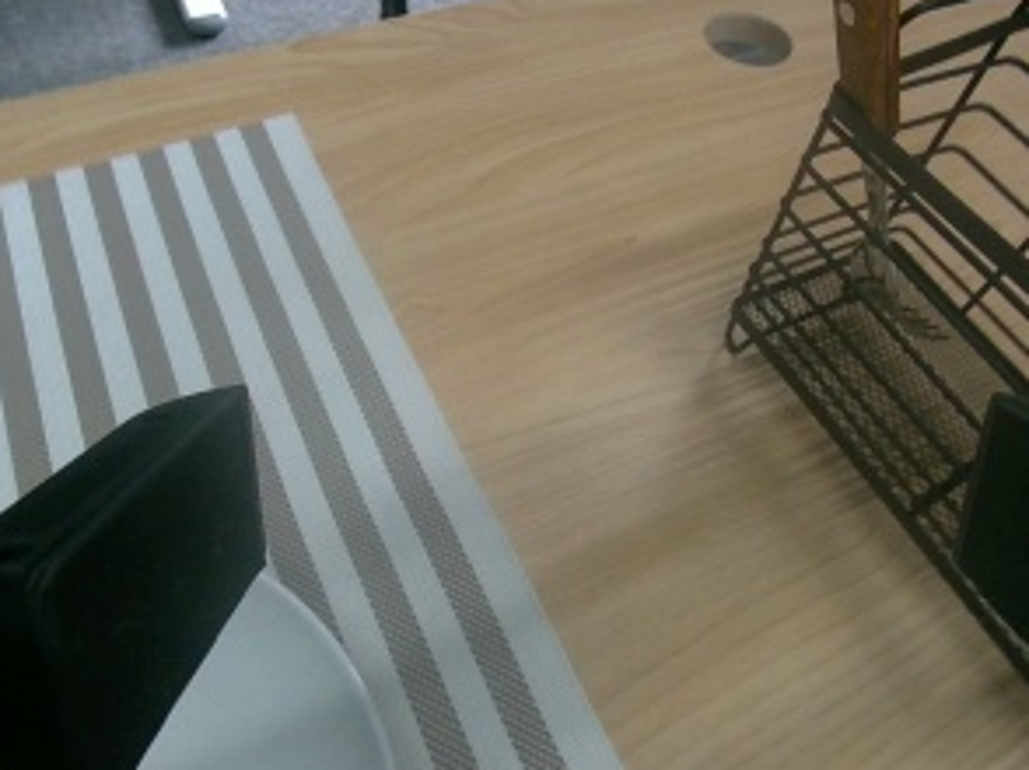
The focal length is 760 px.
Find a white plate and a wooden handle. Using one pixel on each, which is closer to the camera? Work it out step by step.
White plate: at (267, 747), depth ≈ 20.8 cm
Wooden handle: at (866, 82), depth ≈ 18.7 cm
Compare the depths: 18.7 < 20.8
Closer to the camera: wooden handle
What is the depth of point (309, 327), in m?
0.29
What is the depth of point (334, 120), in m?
0.36
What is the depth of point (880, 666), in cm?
24.0
